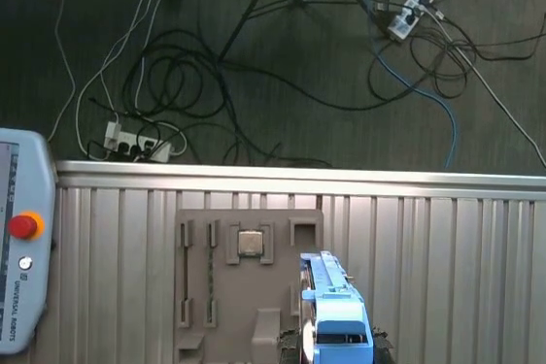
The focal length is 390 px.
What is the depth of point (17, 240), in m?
0.495
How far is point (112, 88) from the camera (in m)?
1.352
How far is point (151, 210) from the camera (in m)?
0.541
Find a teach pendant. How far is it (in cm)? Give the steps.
Location: (21, 247)
Endpoints: (28, 131), (28, 345)
Size in pixels = 345 − 131 = 214 px
Real size ≈ 28.3 cm
Depth = focal length × real size ÷ size in pixels = 390 × 28.3 ÷ 214 = 51.6 cm
